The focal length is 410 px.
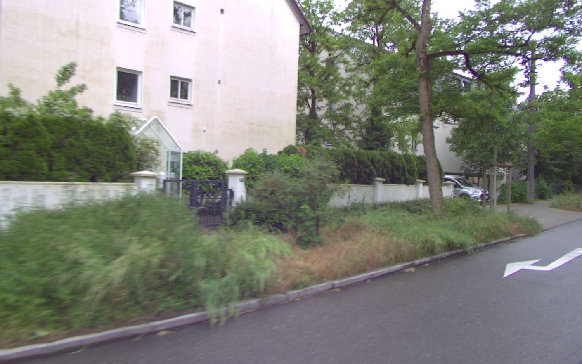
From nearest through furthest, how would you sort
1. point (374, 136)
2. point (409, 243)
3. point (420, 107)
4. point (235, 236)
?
point (235, 236)
point (409, 243)
point (420, 107)
point (374, 136)

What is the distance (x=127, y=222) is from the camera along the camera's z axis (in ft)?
17.0

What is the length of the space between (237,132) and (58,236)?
41.5 feet

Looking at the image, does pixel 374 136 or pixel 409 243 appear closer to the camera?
pixel 409 243

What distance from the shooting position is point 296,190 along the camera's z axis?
737cm

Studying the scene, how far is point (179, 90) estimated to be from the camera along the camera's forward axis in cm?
1485

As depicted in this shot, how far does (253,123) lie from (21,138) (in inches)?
416

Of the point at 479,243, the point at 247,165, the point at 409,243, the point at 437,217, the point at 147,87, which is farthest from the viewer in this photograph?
the point at 147,87

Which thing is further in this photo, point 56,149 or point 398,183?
point 398,183

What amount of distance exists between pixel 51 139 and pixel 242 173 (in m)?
4.79

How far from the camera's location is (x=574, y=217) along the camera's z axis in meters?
19.4

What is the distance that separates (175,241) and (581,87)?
100 ft

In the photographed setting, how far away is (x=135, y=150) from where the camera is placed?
9594 mm

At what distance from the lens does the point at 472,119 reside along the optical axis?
47.0 ft

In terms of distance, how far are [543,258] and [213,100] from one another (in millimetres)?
11530

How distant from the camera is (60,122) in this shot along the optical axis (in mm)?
7821

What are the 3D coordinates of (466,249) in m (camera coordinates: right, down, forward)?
(3.64, 1.37, 9.07)

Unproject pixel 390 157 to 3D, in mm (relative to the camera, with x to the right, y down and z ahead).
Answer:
(4222, -999, 18137)

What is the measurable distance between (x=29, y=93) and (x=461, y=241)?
1211 centimetres

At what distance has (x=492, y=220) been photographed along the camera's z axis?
11.3 metres

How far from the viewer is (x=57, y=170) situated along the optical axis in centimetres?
767

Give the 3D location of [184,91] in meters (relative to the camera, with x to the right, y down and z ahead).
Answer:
(-4.58, -3.74, 17.09)

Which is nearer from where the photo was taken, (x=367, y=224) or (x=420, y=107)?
(x=367, y=224)
